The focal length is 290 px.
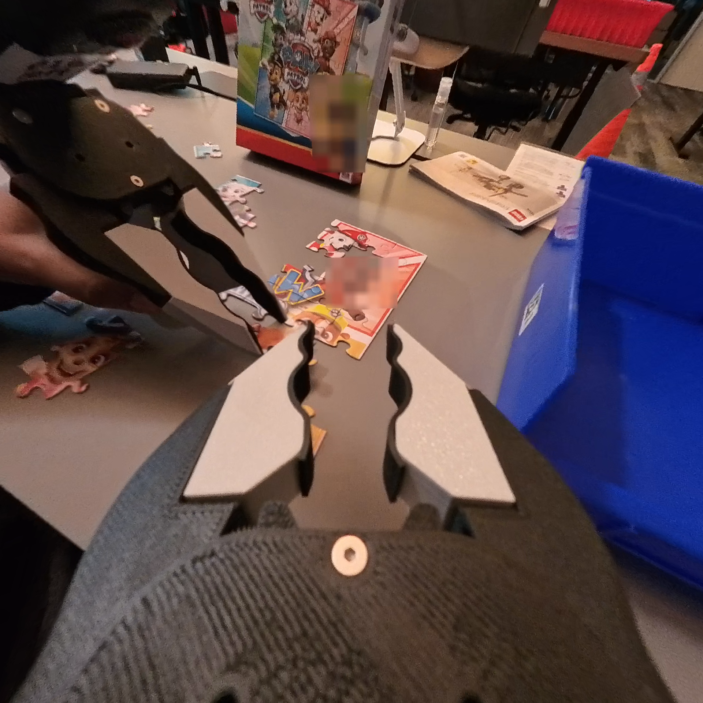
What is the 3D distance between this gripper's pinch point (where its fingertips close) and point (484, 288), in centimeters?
21.1

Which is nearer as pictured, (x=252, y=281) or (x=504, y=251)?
(x=252, y=281)

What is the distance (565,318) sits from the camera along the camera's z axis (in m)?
0.142

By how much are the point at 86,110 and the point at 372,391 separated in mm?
226

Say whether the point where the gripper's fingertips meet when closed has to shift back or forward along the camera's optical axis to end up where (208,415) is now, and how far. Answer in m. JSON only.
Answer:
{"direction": "back", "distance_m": 0.071}

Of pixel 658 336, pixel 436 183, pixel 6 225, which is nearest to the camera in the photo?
pixel 6 225

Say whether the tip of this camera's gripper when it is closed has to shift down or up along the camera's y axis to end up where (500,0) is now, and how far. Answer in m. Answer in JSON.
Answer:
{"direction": "up", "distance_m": 0.341}

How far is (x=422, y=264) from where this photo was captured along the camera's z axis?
1.042 ft

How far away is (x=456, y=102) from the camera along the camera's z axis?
171.6 cm

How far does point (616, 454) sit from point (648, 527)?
9.1 centimetres

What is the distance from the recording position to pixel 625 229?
0.934ft

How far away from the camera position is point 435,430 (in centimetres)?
7.8

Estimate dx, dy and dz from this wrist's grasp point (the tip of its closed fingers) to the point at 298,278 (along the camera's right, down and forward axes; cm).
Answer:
(-5.1, -5.6, 13.1)

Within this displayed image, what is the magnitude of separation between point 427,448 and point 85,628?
2.68 inches

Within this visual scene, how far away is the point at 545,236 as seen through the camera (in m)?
0.376

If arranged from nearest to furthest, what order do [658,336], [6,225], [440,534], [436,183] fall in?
[440,534] < [6,225] < [658,336] < [436,183]

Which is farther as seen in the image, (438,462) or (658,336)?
(658,336)

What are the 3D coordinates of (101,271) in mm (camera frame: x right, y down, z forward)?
(-122, -39, 144)

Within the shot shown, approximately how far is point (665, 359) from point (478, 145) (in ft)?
1.569

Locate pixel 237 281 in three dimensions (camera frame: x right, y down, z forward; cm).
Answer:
(-8.1, -5.0, 21.0)

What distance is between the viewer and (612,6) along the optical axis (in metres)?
1.022

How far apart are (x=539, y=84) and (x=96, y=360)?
99.14 inches

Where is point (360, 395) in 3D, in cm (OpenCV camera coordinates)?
(0.7, 3.2, 21.8)

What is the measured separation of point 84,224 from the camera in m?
0.139

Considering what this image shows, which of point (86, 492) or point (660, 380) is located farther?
point (660, 380)

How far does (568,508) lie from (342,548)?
47 millimetres

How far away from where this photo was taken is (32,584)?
16.5cm
